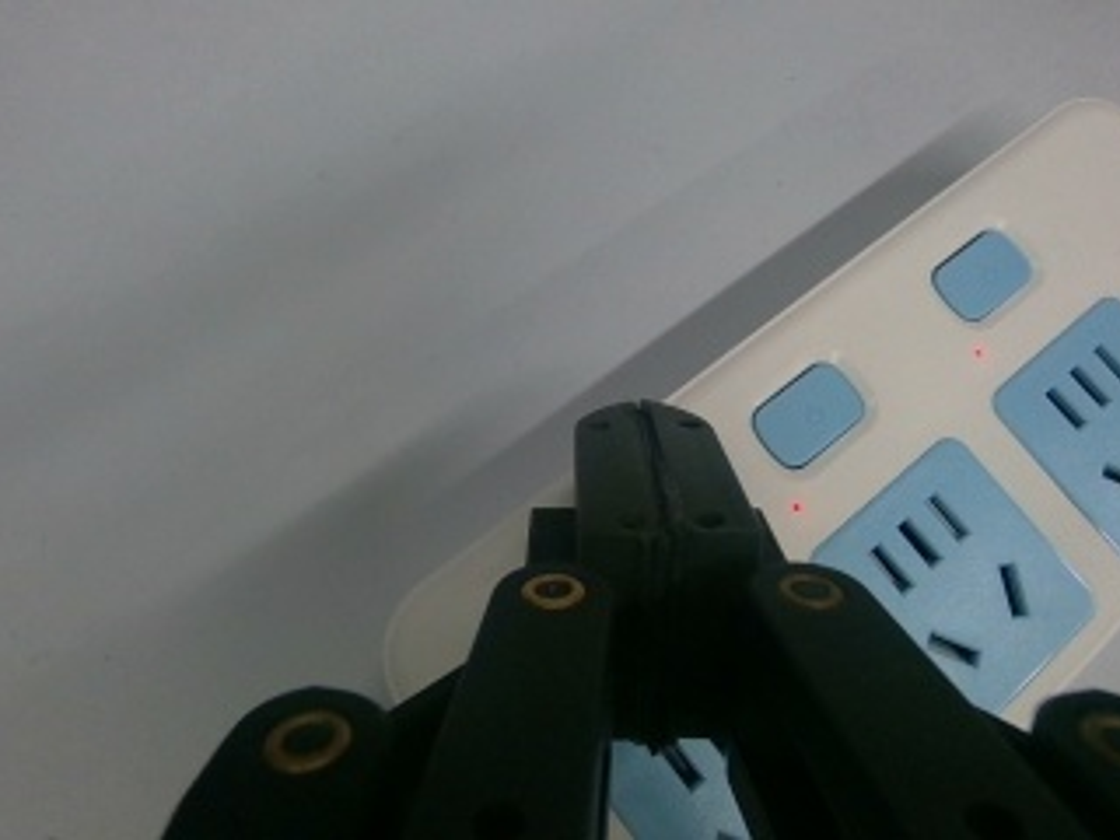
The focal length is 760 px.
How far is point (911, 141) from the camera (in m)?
0.170
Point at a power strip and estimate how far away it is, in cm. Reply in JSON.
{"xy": [1006, 411], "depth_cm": 12.3}
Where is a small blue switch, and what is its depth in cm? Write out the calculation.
Position in the image: (981, 274)
Edges: (959, 252), (1006, 299)
Apparent size = √((1006 − 959)² + (299 − 252)²) = 66 px
True size ≈ 1.1 cm
Distance from the camera = focal length × true size ÷ apparent size = 760 × 1.1 ÷ 66 = 12.7 cm
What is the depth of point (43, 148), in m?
0.148
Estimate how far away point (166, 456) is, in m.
0.136
